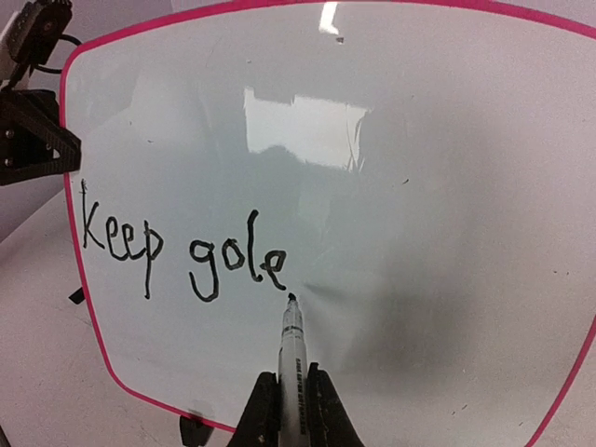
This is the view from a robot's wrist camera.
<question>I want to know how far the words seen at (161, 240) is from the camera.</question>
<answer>about 6.9 in</answer>
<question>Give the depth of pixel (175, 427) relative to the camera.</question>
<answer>about 9.1 in</answer>
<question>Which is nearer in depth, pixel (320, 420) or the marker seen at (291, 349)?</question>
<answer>pixel (320, 420)</answer>
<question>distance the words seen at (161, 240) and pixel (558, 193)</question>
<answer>about 8.2 in</answer>
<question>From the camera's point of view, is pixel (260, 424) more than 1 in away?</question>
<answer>yep</answer>
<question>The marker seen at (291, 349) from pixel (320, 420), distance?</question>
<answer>about 1.4 in</answer>
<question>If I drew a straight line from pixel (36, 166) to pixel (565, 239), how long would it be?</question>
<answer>about 12.4 in</answer>
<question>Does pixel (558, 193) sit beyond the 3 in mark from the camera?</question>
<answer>yep</answer>
